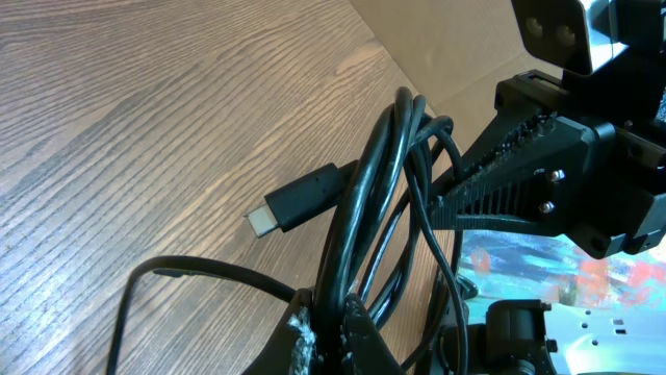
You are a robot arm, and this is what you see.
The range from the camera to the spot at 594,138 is 145 millimeters.
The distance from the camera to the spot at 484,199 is 164 millimeters.
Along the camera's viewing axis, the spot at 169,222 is 320 millimeters out.
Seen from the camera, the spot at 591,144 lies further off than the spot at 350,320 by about 70 millimeters.
